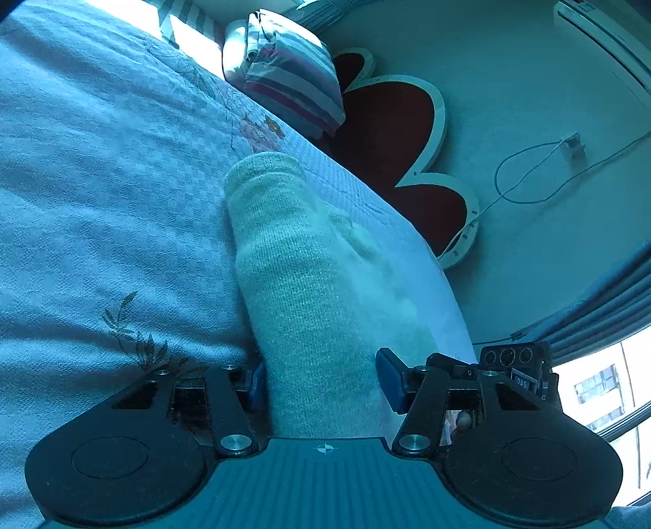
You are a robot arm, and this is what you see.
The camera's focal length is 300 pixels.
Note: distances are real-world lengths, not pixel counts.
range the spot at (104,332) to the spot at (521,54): 179 centimeters.
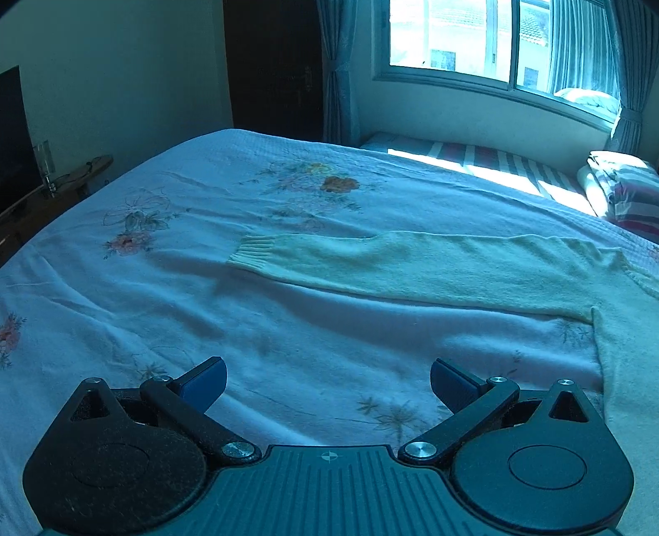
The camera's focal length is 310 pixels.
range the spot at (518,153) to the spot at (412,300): 192 centimeters.
